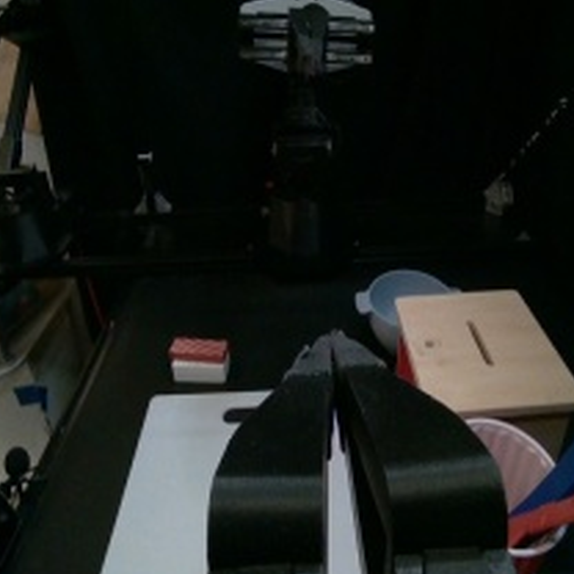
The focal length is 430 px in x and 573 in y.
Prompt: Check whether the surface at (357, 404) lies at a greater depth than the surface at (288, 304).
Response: no

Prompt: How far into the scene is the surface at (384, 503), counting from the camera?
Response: 7.6 cm

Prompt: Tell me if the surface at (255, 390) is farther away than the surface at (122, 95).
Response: no

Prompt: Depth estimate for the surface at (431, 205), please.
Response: 92.2 cm

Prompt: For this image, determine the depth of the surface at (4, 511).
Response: 42.8 cm

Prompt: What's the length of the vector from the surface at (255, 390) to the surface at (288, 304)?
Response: 16.9 cm

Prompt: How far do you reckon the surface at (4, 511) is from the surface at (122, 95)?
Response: 60.4 cm

